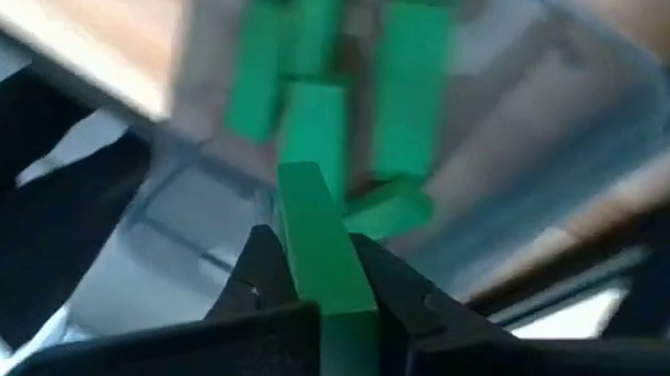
Q1. Give me the range from the camera to the spot at (238, 146).
A1. About 26.5 cm.

Q2. Verify: the spot at (578, 34) has smaller depth from the camera than the green block at pixel (319, 250).
A2. No.

Q3. How far into the scene is the spot at (657, 320), counting from the camera?
A3. About 13.2 cm.

Q4. What distance is the spot at (433, 14) from the camera at?
A4. About 16.6 cm.

Q5. Which one's nearer, the spot at (312, 150) or the spot at (327, 282)?
A5. The spot at (327, 282).

Q6. Please determine how far apart the spot at (578, 34) and the green block at pixel (319, 250) are.
A6. About 15.1 cm.

